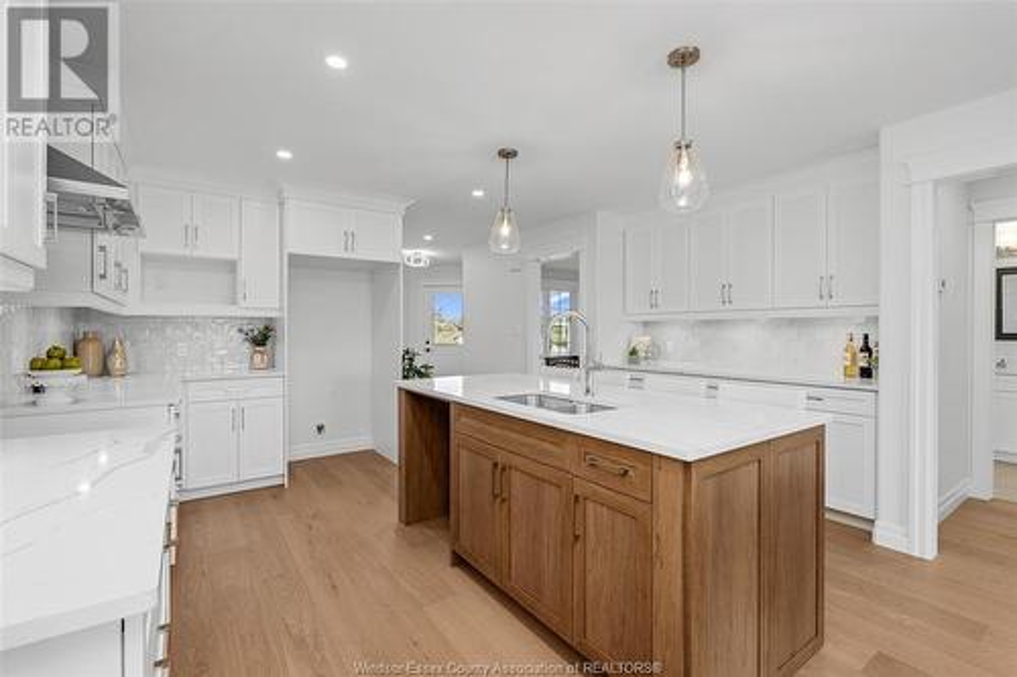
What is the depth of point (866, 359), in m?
3.367
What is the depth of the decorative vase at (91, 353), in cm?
347.1
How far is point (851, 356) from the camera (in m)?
3.465
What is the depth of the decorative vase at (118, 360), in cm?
355.2
